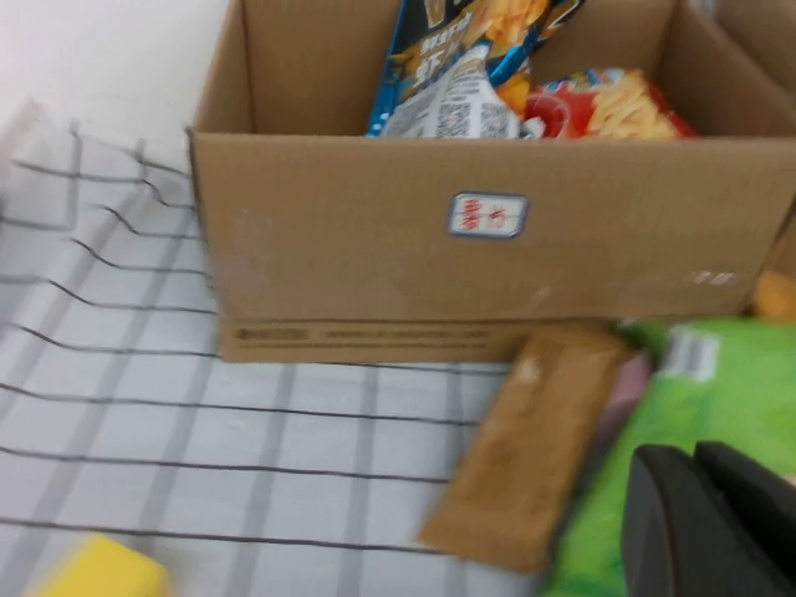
From this photo, how wide is the brown bar packet? Tell me briefly. -> Around 0.051 meters across.
Which one's further back, the green bag at pixel (725, 382) or the yellow cube? Tell me briefly. -> It would be the green bag.
Give me the depth of the brown bar packet. Tell me briefly. -> 0.344 meters, roughly.
